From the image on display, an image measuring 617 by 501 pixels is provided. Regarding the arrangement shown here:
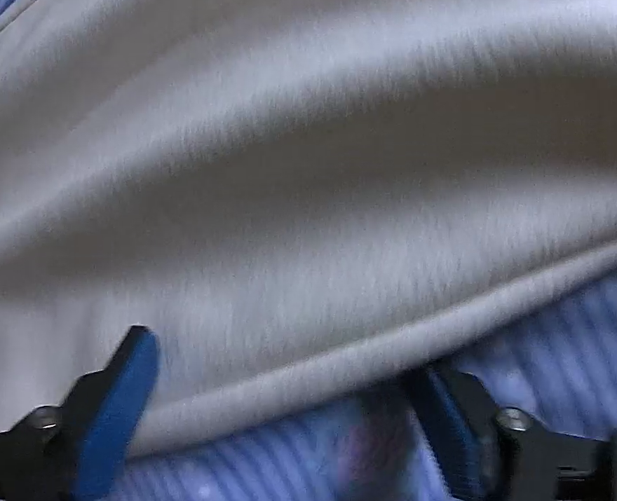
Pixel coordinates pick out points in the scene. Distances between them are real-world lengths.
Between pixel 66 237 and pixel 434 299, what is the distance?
122mm

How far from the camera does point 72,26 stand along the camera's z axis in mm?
145

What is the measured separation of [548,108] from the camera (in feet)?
0.295

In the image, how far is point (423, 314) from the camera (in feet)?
0.323

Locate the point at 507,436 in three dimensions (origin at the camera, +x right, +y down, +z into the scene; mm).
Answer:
(38, 35, 69)

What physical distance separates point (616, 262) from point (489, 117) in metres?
0.050

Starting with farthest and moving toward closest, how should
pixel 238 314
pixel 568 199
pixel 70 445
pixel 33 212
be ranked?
pixel 33 212 → pixel 238 314 → pixel 568 199 → pixel 70 445

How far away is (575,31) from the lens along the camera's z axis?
7.9 cm

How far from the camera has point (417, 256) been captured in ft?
0.334

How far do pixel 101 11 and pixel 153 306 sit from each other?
0.384 ft

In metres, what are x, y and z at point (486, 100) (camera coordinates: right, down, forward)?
(0.044, -0.035, 0.094)

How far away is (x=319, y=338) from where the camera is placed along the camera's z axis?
0.345 feet

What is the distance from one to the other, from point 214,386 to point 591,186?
112 mm

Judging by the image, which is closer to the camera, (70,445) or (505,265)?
(70,445)

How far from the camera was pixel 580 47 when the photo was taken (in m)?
0.079

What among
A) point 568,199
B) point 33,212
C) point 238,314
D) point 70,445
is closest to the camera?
point 70,445

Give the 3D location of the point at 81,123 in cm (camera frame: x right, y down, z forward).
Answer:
(-9.1, -5.0, 15.0)

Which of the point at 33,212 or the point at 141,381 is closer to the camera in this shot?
the point at 141,381

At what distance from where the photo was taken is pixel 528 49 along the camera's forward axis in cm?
8.6

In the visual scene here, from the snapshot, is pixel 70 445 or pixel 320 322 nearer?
pixel 70 445

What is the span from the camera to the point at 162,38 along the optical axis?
0.138m

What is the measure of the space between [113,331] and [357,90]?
0.103m

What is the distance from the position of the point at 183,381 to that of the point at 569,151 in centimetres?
12.0
